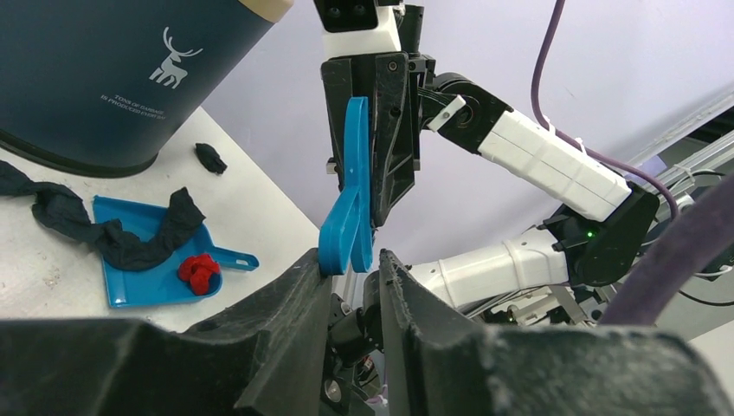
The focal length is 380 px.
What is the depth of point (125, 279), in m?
0.34
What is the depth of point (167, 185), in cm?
47.3
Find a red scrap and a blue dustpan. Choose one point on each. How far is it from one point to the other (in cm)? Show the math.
Red scrap: at (200, 266), depth ≈ 39.5 cm
Blue dustpan: at (149, 288), depth ≈ 35.9 cm
Gap across the image ≈ 3.8 cm
Depth gap = 39.5 - 35.9 = 3.6 cm
Straight-line distance = sqrt(gap across the image^2 + depth gap^2) = sqrt(3.8^2 + 3.6^2) = 5.2 cm
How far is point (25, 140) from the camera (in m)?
0.34
